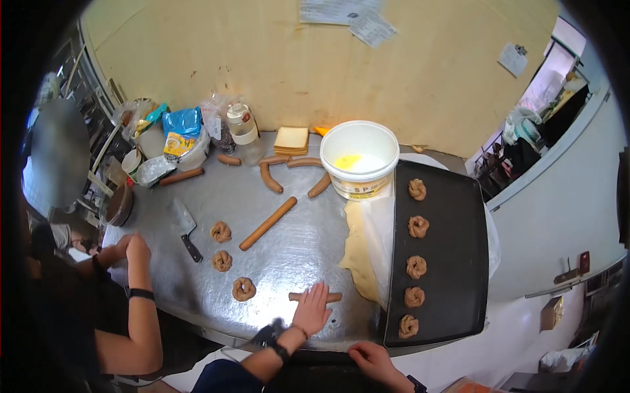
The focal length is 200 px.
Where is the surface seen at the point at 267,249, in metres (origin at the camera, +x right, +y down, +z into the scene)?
(-0.183, 0.161, 0.602)

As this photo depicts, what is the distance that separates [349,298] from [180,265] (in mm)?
589

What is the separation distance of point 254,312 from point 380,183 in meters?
0.555

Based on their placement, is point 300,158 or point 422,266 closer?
point 422,266

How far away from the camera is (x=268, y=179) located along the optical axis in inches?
27.35

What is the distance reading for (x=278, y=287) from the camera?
1.812 feet

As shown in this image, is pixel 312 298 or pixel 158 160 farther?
pixel 158 160

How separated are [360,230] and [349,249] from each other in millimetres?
68

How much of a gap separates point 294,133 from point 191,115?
46.6 centimetres

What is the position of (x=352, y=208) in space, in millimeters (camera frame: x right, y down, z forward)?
(90, 35, 663)

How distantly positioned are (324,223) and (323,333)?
352mm

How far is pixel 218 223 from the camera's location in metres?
0.601

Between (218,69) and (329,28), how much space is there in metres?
0.400

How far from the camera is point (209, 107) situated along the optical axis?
60.8 centimetres

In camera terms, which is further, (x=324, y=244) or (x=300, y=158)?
(x=300, y=158)

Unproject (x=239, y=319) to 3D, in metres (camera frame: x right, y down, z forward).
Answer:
(-0.264, 0.372, 0.494)

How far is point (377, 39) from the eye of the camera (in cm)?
43.7

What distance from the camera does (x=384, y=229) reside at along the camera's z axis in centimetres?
56.2

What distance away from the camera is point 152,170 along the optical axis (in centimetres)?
68.5

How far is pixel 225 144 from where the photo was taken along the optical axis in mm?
726

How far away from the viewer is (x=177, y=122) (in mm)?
635
